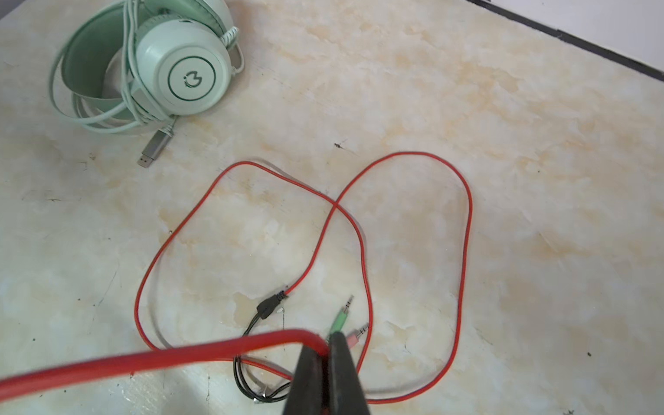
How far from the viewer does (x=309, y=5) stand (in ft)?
1.343

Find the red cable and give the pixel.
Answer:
[99,368]

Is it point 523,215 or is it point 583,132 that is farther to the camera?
point 583,132

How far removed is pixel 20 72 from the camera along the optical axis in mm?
376

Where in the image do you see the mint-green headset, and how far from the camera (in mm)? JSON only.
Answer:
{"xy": [154, 66], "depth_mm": 273}

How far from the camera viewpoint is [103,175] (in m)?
0.334

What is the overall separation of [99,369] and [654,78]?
1.937ft

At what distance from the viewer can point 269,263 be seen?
0.307m

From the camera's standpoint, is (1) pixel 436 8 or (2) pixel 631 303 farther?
(1) pixel 436 8

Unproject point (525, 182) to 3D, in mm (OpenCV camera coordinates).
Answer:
(216, -28, 332)

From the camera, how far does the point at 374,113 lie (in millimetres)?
357

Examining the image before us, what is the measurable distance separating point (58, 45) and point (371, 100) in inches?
17.69

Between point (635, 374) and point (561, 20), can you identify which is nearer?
point (635, 374)

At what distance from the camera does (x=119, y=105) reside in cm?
29.4

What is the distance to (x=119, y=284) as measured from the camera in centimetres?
30.0

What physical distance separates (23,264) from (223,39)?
12.25 inches

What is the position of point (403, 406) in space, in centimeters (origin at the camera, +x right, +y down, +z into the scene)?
(6.2, 16.2, 27.3)

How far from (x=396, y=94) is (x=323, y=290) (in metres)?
0.240

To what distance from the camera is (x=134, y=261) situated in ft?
1.007
